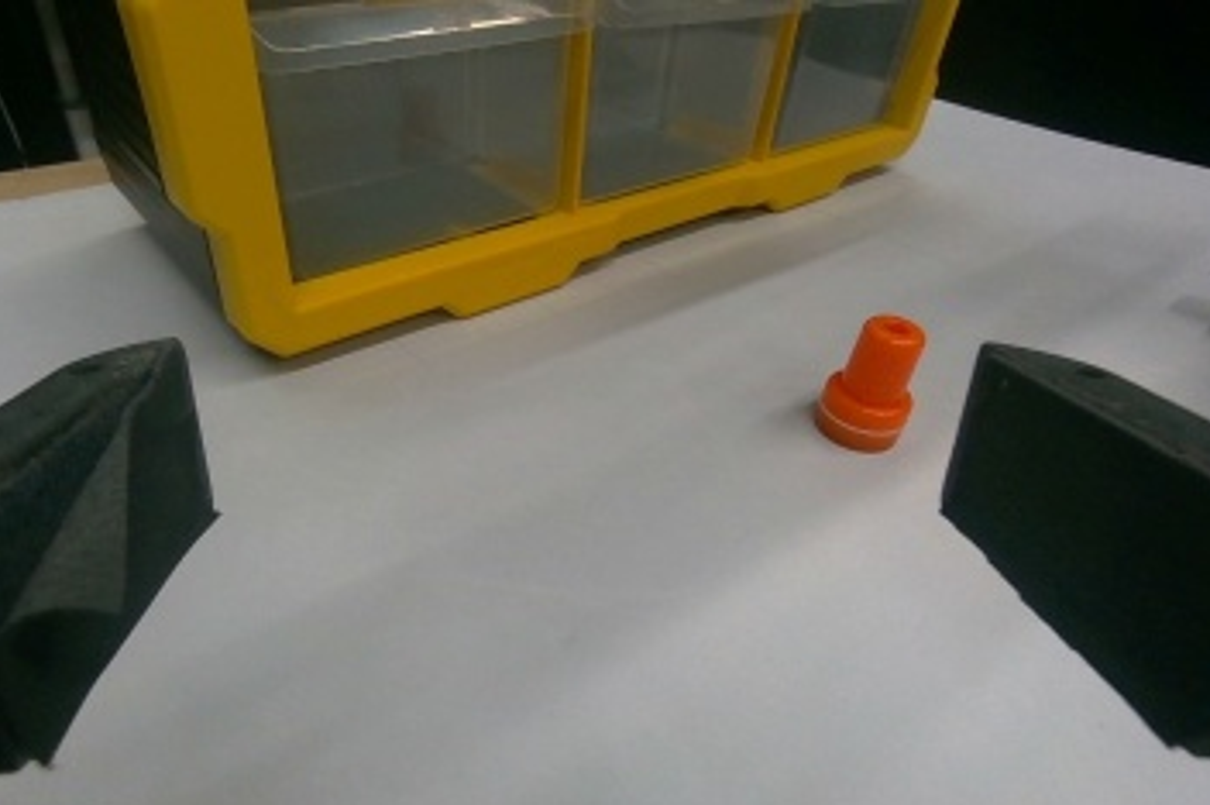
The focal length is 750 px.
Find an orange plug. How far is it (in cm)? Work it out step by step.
Position in the image: (874, 387)
Opposite edges: (850, 448), (895, 315)
Size in the image = √((895 - 850)² + (448 - 315)²) = 140 px
Physical size ≈ 4.1 cm
Distance from the camera = focal length × physical size / size in the image = 750 × 4.1 / 140 = 22.0 cm
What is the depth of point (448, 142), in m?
0.24
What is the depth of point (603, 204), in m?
0.30
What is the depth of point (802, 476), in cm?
21.7
